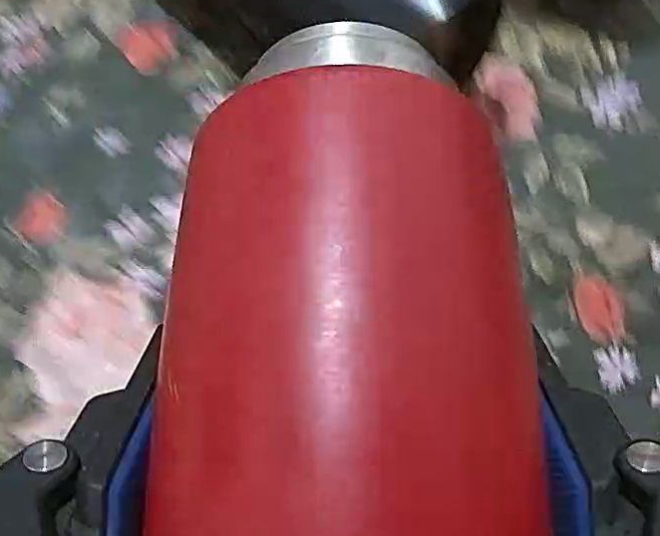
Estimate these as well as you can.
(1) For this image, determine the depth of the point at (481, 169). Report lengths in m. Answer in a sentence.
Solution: In camera coordinates, the point at (481, 169) has a depth of 0.094 metres.
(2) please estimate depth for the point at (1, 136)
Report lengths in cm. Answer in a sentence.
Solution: Looking through the camera, the point at (1, 136) is about 21.7 centimetres away.
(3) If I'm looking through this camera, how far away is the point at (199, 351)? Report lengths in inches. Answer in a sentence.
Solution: The z-distance from the camera to the point at (199, 351) is 3.2 inches.
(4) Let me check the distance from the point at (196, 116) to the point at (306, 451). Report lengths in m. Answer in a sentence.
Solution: The vector from the point at (196, 116) to the point at (306, 451) has a length of 0.174 metres.
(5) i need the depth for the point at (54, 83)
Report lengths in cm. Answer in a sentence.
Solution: From the lens, the point at (54, 83) is about 22.8 centimetres away.
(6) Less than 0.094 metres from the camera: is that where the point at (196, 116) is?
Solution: No.
